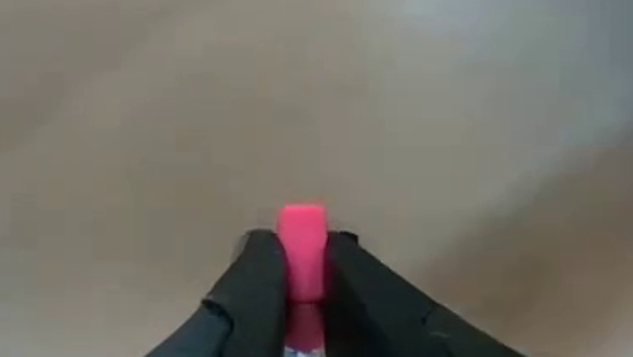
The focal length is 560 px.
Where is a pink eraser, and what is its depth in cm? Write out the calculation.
Location: (301, 220)
Opposite edges: (301, 205), (301, 302)
Apparent size = 302 - 205 = 97 px
Real size ~ 1.7 cm
Distance = focal length * real size / apparent size = 560 * 1.7 / 97 = 9.8 cm
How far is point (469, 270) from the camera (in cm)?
11.6
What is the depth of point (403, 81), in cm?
10.7
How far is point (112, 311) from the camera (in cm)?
11.0
